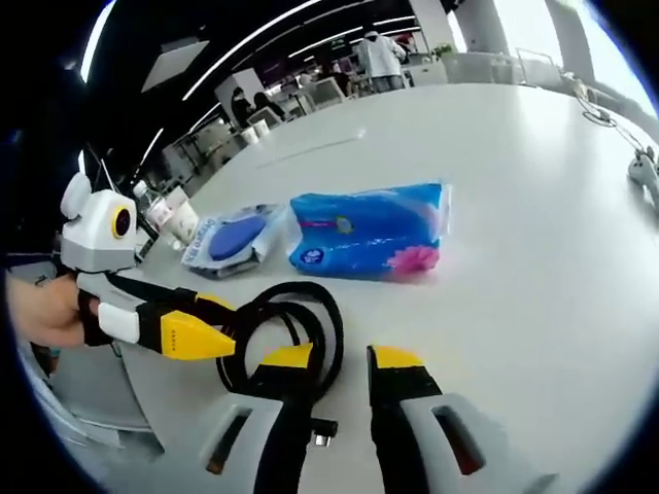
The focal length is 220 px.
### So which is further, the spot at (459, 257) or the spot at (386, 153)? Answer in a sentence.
Between the spot at (386, 153) and the spot at (459, 257), the one that lies farther from the camera is the spot at (386, 153).

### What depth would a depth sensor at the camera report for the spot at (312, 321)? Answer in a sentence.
The estimated depth of the spot at (312, 321) from the camera is 0.148m.

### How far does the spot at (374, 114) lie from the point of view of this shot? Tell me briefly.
The spot at (374, 114) sits 0.490m from the camera.

